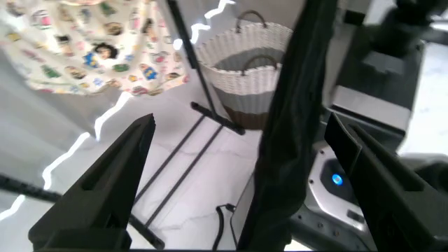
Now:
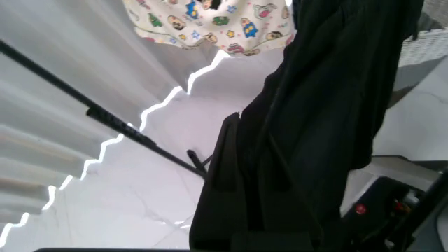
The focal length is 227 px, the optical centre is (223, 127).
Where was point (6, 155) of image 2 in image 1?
out of view
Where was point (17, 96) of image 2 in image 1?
out of view
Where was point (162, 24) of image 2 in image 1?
[59, 75]
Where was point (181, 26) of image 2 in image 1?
[81, 75]
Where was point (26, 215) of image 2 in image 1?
out of view
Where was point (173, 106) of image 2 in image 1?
[81, 156]
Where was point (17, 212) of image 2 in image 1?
out of view
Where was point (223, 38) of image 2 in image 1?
[126, 83]
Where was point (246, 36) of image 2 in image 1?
[148, 78]
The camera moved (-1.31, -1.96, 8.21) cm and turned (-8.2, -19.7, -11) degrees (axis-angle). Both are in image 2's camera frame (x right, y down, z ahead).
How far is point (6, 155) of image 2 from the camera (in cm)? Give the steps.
Same point in image 1: out of view, so can't triangulate
Estimated depth ≈ 121.8 cm
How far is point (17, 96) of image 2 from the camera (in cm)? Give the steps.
Same point in image 1: out of view, so can't triangulate
Estimated depth ≈ 107.5 cm
